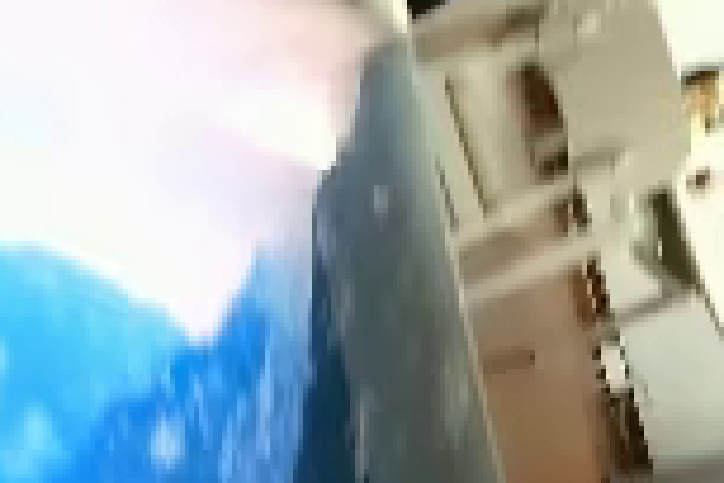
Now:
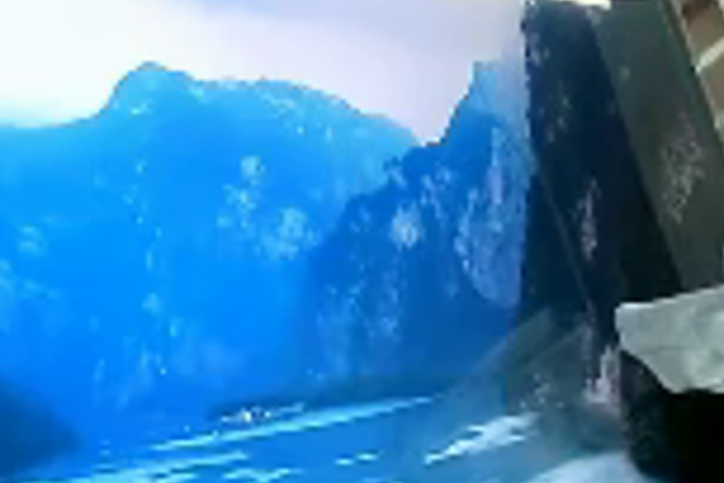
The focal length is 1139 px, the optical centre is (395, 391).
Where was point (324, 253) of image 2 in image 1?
[72, 472]
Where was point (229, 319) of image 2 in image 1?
out of view
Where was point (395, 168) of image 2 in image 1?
[162, 367]
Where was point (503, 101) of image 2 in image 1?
[282, 295]
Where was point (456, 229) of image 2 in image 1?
[221, 447]
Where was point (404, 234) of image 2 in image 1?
[165, 451]
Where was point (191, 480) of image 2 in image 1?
out of view
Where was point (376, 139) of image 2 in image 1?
[143, 331]
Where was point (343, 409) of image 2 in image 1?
out of view
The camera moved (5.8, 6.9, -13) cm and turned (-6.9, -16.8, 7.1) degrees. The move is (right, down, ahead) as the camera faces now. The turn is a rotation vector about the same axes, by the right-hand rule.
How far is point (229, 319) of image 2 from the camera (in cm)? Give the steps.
Match in image 1: out of view, so can't triangulate
Depth by eye ≈ 65.5 cm
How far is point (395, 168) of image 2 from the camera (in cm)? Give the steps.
Match in image 1: (162, 367)
Lens distortion: small
Corrected for the turn = (162, 367) rotated by (6.9, 16.8, -7.1) degrees = (489, 238)
Disparity in x = 489 - 395 = 94 px
Pixels from centre = 489 - 395 = 94 px
Depth = (focal length · move right - pixels from centre · move ahead) / disparity = (1139 · 5.8 - 94 · (-13)) / 94 = (6606.2 - (-1222)) / 94 = 7828.2 / 94 = 83.3 cm
